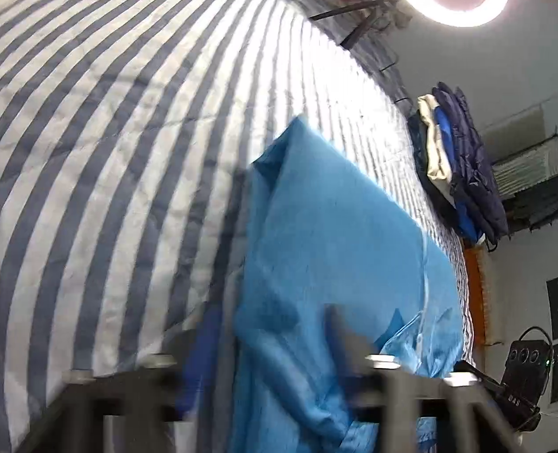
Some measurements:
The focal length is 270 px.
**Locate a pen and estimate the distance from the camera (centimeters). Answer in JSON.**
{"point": null, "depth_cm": null}

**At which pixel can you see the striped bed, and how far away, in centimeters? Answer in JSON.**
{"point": [68, 181], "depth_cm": 11.3}

